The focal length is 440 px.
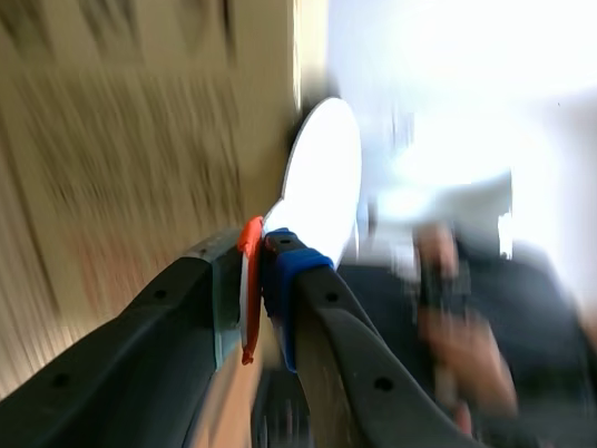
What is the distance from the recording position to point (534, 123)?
2543mm

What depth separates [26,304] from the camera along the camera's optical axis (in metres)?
0.164

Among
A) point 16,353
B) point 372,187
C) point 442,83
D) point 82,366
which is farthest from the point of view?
point 372,187

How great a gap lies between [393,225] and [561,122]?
1.137 meters

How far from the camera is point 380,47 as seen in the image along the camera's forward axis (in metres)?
2.132

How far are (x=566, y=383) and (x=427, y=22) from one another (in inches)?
62.62

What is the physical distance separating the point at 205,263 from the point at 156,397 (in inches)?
1.20

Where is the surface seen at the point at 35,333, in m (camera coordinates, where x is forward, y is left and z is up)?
(0.170, 0.104, -0.044)

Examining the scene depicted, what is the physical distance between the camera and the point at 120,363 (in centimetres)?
6.2

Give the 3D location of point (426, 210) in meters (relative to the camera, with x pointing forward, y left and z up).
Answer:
(2.698, -0.788, 0.086)

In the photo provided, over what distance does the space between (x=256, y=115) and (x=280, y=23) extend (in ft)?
0.082

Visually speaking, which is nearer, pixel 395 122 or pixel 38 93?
pixel 38 93

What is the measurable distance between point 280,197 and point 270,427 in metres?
0.730

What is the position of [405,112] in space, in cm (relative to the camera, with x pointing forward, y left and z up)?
(264.2, -64.8, 67.5)

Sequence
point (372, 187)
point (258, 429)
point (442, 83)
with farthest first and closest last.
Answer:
1. point (372, 187)
2. point (442, 83)
3. point (258, 429)

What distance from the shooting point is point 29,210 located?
6.13 inches

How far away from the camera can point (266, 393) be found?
29.85 inches

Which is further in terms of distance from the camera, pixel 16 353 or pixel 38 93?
pixel 16 353

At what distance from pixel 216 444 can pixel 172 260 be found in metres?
0.390

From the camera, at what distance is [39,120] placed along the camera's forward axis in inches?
5.43

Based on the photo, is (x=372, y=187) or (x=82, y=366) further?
(x=372, y=187)

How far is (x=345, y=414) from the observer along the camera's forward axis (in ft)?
0.196

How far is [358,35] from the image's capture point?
2048 mm
